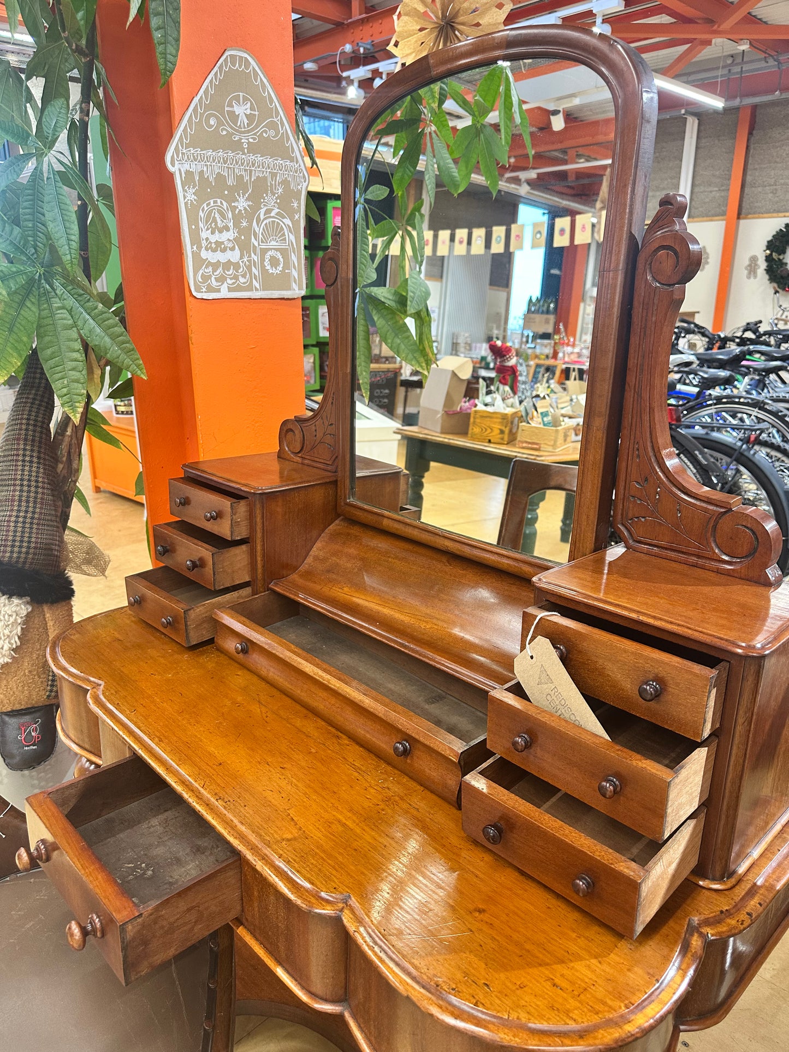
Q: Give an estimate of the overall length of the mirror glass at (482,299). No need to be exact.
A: 0.8 meters.
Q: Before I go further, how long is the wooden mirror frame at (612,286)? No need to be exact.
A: 0.7 meters.
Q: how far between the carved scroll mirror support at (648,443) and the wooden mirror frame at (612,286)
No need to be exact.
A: 0.2 meters.
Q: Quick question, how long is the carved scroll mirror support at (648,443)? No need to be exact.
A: 0.5 meters.
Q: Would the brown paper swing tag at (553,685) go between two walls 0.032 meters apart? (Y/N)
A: N.
